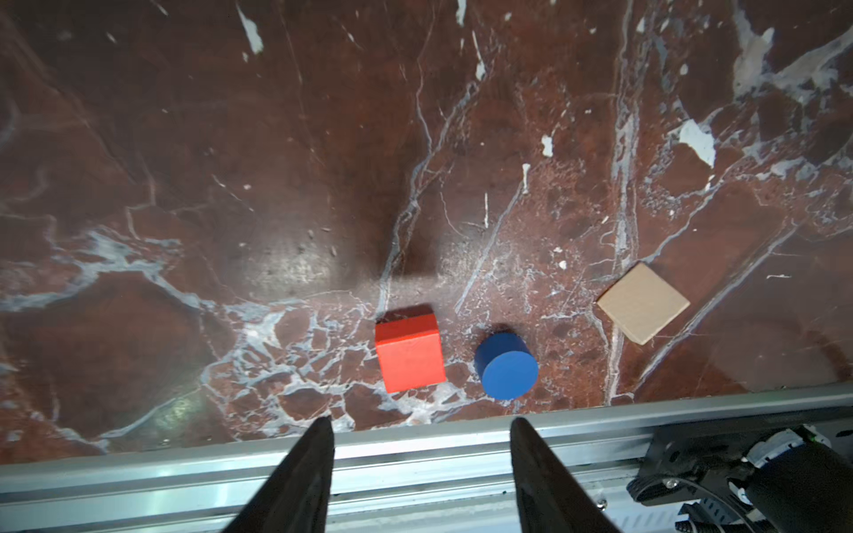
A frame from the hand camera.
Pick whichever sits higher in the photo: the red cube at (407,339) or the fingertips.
the red cube at (407,339)
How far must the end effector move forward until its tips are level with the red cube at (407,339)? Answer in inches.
1.9
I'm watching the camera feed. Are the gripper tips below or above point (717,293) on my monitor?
below
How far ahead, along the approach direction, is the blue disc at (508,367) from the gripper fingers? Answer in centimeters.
5.3
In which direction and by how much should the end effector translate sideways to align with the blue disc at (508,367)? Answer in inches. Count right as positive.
+1.7
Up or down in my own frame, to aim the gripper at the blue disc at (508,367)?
down
